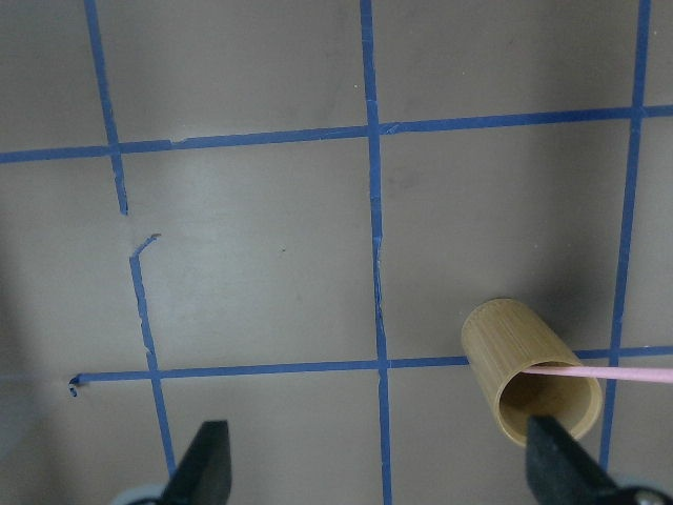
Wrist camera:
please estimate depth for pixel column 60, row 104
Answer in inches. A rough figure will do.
around 18 in

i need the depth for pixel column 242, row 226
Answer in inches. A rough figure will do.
around 19 in

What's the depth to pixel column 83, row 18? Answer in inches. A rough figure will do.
around 17 in

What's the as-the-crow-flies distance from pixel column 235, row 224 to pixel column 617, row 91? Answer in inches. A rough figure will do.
around 15 in

